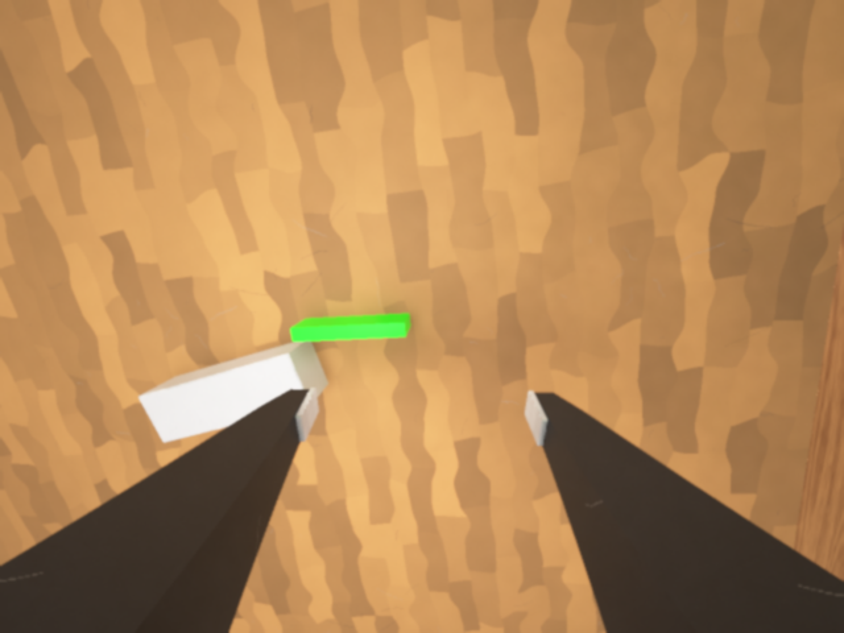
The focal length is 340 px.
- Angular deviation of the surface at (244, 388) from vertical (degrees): 90
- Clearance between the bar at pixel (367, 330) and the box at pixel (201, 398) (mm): 4
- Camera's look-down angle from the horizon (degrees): 74
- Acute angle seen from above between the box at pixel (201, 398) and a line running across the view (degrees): 18
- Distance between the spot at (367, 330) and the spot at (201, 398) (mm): 109
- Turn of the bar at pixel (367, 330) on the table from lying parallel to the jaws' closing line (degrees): 5
